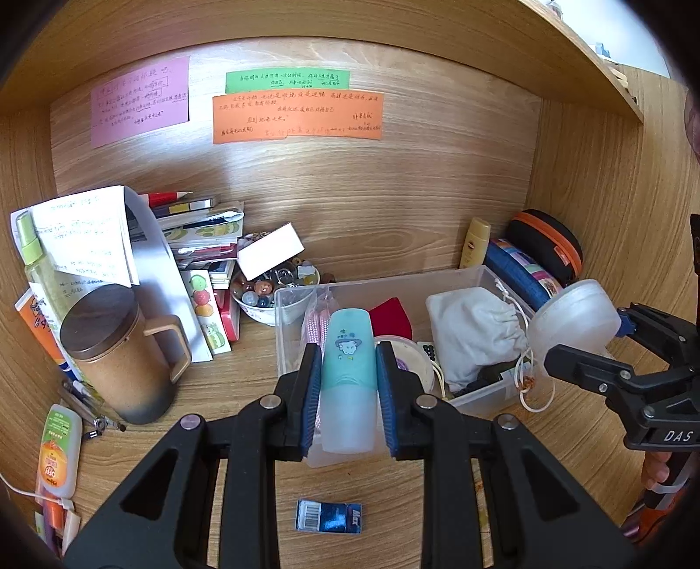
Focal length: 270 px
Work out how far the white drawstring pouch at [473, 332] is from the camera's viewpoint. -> Depth: 0.223 m.
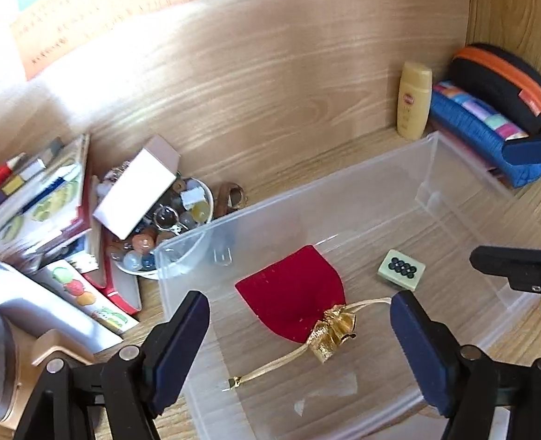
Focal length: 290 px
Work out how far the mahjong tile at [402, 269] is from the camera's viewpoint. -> Depth: 0.205 m.
